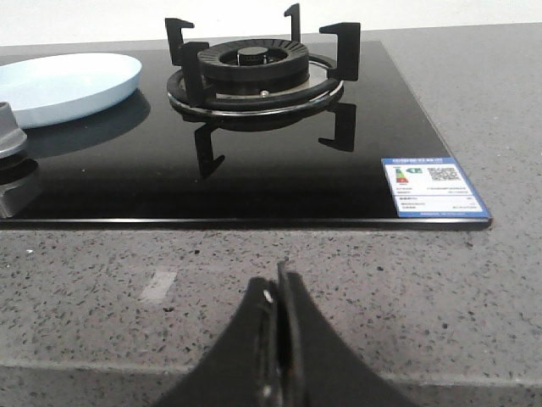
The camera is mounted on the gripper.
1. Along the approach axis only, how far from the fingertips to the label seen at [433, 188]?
around 13.2 cm
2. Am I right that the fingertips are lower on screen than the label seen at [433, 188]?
yes
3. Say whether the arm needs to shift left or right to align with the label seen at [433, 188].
right
